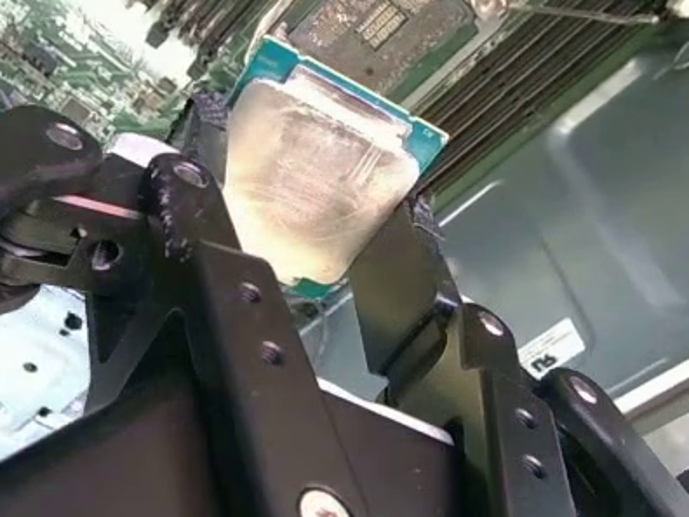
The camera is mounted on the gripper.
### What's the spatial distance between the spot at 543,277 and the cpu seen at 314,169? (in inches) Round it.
About 6 in

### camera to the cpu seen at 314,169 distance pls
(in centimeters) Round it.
About 14 cm

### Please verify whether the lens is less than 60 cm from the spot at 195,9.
Yes

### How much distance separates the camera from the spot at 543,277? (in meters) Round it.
About 0.28 m

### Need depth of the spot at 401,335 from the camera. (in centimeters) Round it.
About 13 cm

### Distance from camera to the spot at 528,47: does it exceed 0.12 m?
Yes

